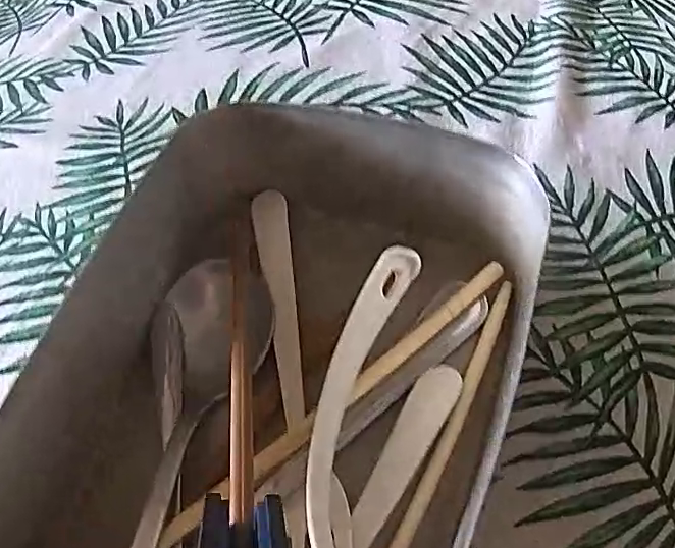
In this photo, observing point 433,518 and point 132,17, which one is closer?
point 433,518

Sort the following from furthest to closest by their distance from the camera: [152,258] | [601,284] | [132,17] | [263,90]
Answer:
[132,17] → [263,90] → [601,284] → [152,258]

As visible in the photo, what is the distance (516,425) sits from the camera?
190 millimetres

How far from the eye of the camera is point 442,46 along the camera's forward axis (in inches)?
12.35

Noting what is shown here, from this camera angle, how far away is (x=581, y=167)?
25.6 cm

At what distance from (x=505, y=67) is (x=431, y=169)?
13.5 cm

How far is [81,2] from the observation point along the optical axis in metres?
0.389

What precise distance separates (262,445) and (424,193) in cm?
9.9

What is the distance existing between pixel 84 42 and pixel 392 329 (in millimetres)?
275

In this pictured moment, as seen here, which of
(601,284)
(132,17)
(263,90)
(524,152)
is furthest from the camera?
(132,17)

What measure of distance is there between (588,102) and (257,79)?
6.44 inches

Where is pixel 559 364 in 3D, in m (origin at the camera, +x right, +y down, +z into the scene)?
(0.076, 0.028, 0.203)

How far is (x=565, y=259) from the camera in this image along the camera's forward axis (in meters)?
0.228

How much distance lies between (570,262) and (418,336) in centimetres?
7.3

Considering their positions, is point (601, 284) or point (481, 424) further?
point (601, 284)

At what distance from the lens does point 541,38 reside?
316 millimetres

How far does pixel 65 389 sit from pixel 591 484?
16.2 centimetres

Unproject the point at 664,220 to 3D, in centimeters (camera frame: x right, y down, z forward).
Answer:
(13.7, -2.6, 23.8)

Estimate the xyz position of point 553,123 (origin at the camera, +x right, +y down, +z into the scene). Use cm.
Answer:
(10.0, -7.0, 27.3)

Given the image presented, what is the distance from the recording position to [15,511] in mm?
149

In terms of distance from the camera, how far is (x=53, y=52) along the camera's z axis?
0.346m

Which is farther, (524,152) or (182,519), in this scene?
(524,152)

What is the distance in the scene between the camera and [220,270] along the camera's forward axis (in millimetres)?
220
